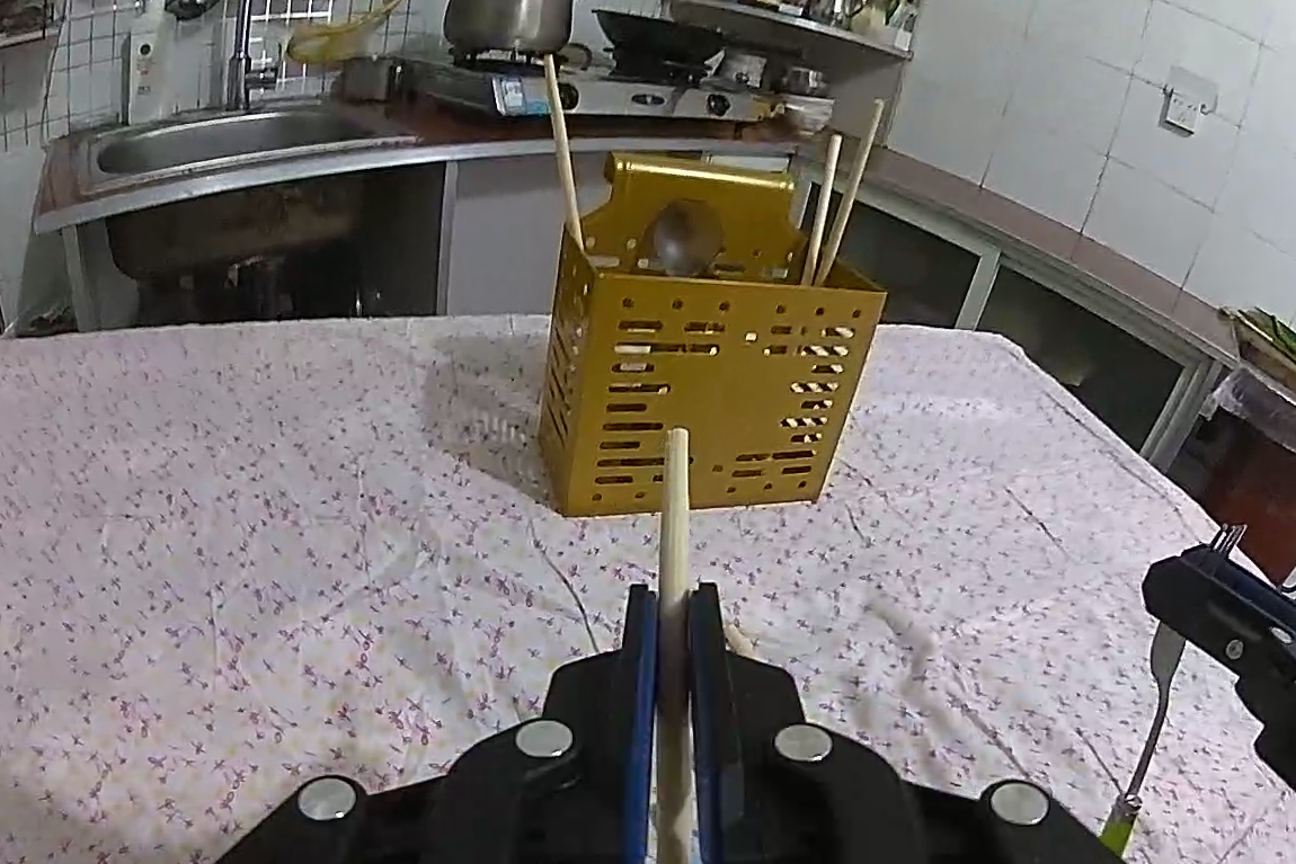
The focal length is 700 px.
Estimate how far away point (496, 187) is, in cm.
107.9
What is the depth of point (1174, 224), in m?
1.42
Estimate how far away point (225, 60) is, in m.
0.99
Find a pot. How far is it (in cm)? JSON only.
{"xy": [512, 6], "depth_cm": 104.5}
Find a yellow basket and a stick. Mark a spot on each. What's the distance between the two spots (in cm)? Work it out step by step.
Yellow basket: at (743, 356), depth ~ 32.5 cm
Stick: at (831, 269), depth ~ 37.5 cm
Offset across the image ~ 7.8 cm
Depth offset = 37.5 - 32.5 = 5.0 cm
Distance = sqrt(offset across the image**2 + depth offset**2) = sqrt(7.8**2 + 5.0**2) = 9.3 cm
